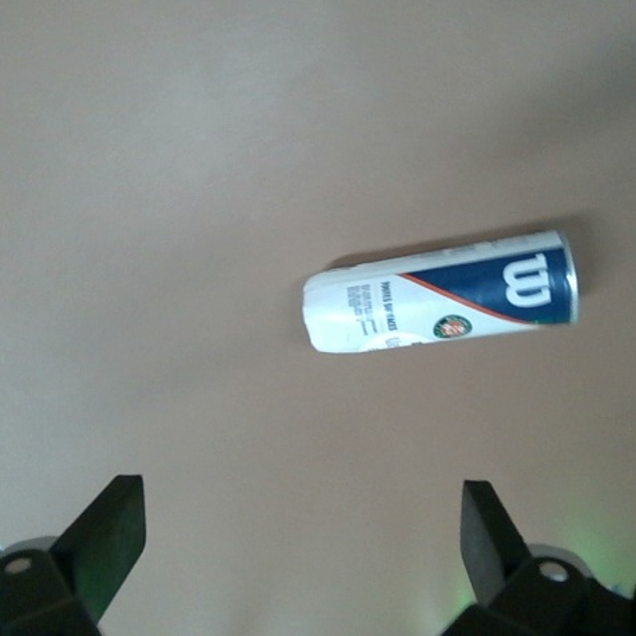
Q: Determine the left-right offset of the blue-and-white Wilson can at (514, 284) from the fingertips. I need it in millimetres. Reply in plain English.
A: About 140 millimetres right, I think.
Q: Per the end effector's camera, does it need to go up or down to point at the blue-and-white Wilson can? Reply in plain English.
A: Up from the camera's view.
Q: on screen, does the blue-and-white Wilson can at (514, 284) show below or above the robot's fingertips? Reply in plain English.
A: In the picture, the blue-and-white Wilson can at (514, 284) is above the robot's fingertips.
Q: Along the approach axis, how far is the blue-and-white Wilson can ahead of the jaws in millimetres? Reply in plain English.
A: 239 millimetres or so.
